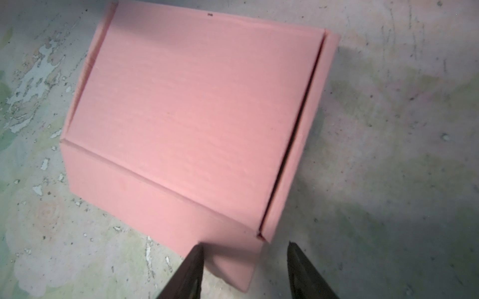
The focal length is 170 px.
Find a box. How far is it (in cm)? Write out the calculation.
Position in the image: (194, 116)
Edges: (150, 236), (225, 14)
Span in pixels = √((225 - 150)² + (236 - 14)²) = 234 px
Actual span ≈ 13.9 cm
Depth = focal length · actual span / span in pixels = 170 · 13.9 / 234 = 10.1 cm
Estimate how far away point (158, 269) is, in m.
0.132
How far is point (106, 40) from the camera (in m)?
0.116
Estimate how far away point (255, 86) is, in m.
0.089
